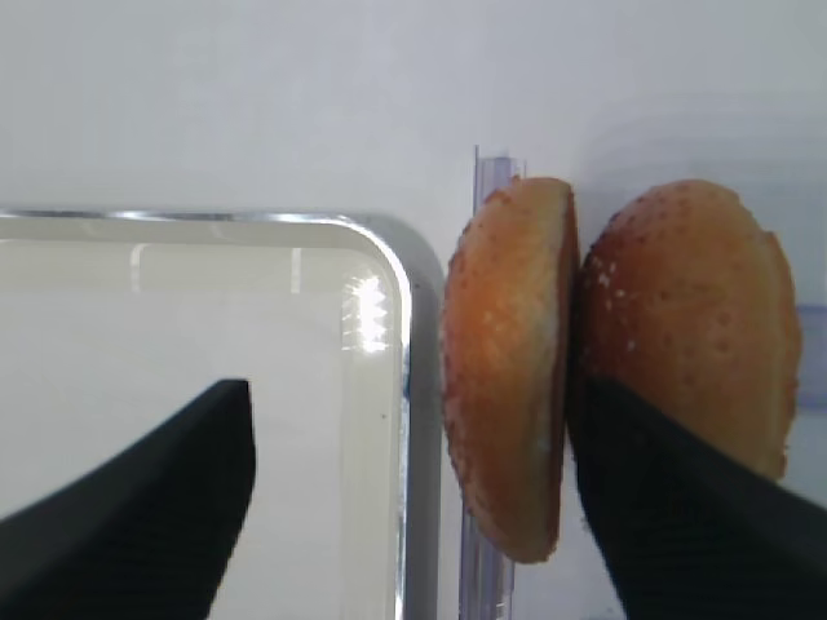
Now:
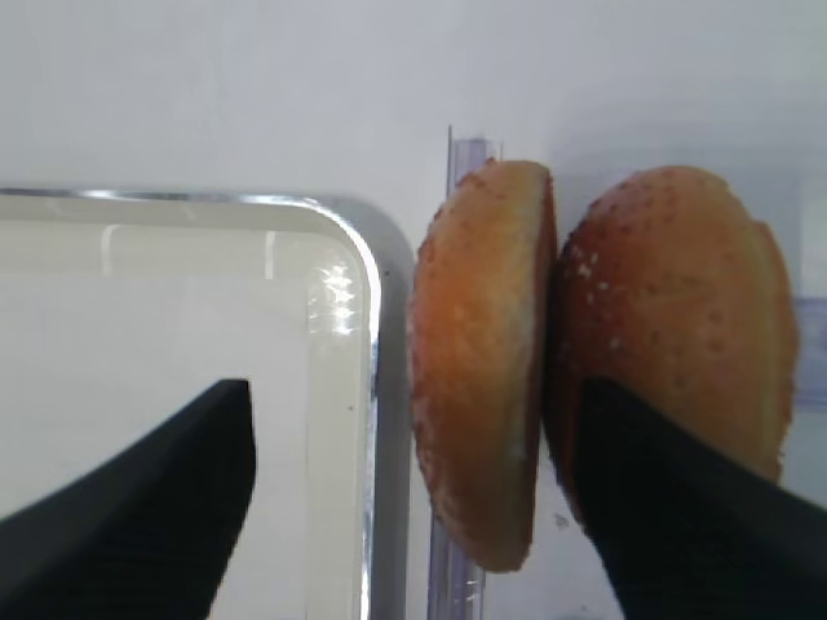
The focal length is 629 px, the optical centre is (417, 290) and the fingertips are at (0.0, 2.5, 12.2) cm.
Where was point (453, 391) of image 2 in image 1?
[483, 389]
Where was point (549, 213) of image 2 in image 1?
[571, 226]
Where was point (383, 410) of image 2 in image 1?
[414, 419]
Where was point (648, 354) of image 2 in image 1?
[660, 355]
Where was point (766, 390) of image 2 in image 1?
[771, 387]
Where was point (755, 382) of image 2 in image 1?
[760, 380]
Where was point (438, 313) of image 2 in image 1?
[469, 318]
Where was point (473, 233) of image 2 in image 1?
[500, 245]
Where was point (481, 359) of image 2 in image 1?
[508, 360]
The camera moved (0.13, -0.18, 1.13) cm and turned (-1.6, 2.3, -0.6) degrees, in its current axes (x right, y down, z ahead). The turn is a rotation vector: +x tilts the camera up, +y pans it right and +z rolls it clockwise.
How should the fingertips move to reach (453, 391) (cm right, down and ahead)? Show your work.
Same point in image 1: (483, 389)
Lens distortion: small, but the point shifts too little to triangulate reliably
Depth ≈ 11.1 cm
Right of the camera = (x − centre x) × depth ÷ focal length = (453 − 417) × 11.1 ÷ 629 = 0.6 cm
Down from the camera = (y − centre y) × depth ÷ focal length = (391 − 290) × 11.1 ÷ 629 = 1.8 cm
From the fingertips = (right, down, depth) − fingertips = (0.6, 1.8, 11.1) − (0.0, 2.5, 12.2) = (0.6, -0.7, -1.1) cm
If I closed now, would that point be between the fingertips? maybe
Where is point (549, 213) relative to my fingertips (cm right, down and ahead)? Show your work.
Same point in image 1: (571, 226)
Lens distortion: small
With the camera's turn undone = (571, 226) rotated by (1.6, -2.3, 0.6) degrees = (546, 210)
Shift in x = 546 − 549 = -3 px, too small to triangulate
Depth ≈ 12.9 cm
Right of the camera = (x − centre x) × depth ÷ focal length = (549 − 417) × 12.9 ÷ 629 = 2.7 cm
Down from the camera = (y − centre y) × depth ÷ focal length = (213 − 290) × 12.9 ÷ 629 = -1.6 cm
From the fingertips = (right, down, depth) − fingertips = (2.7, -1.6, 12.9) − (0.0, 2.5, 12.2) = (2.7, -4.1, 0.7) cm
If I closed now, would that point be between the fingertips? no
